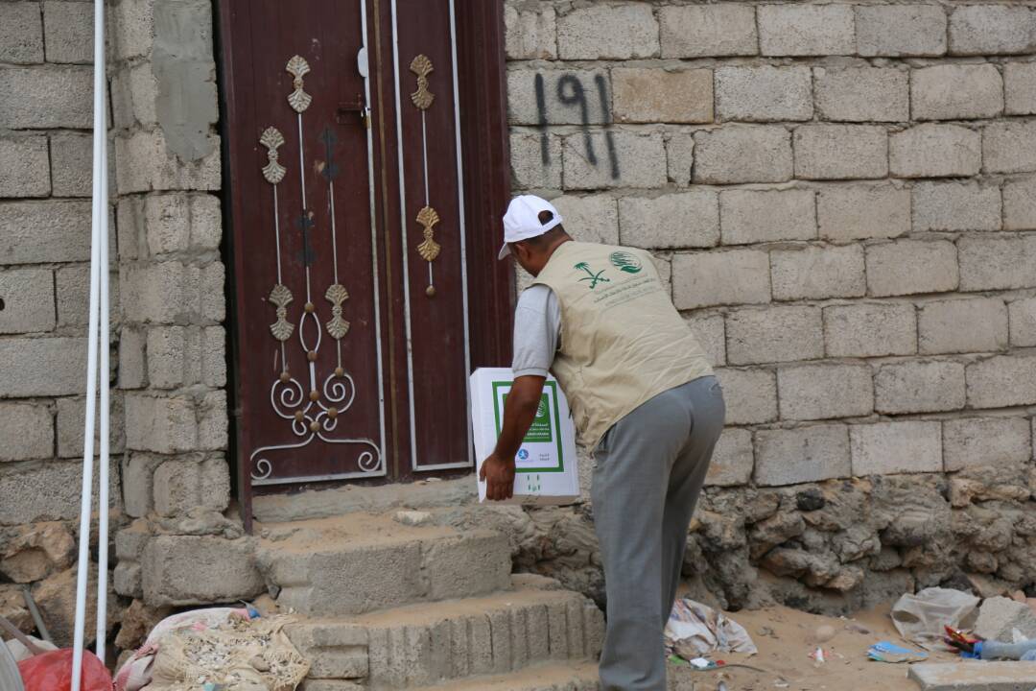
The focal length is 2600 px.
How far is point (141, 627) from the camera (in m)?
10.480
